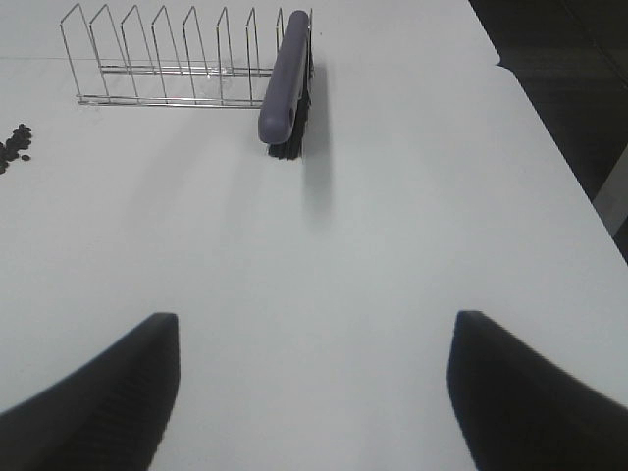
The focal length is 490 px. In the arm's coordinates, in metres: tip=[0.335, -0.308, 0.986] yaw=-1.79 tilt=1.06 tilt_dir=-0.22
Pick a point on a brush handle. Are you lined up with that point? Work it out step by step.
Brush handle: pixel (278, 112)
Where the gripper would land if lowered vertically: below the picture
Error right in the picture ≈ -0.023 m
Error up in the picture ≈ 0.284 m
Picture right, in the arm's axes = (cos(yaw), sin(yaw)) = (cos(-1.79), sin(-1.79)) = (-0.217, -0.976)
Picture up, in the arm's axes = (-sin(yaw), cos(yaw)) = (0.976, -0.217)
Move = error right · picture right + error up · picture up = -0.023 · (-0.217, -0.976) + 0.284 · (0.976, -0.217) = (0.282, -0.039) m
New position = tip + move = (0.335, -0.308) + (0.282, -0.039) = (0.617, -0.347) m
Length of the move = √(0.282² + (-0.039)²) = 0.285 m
Lined up (within 0.02 m)? 0.285 ≥ 0.02, so no
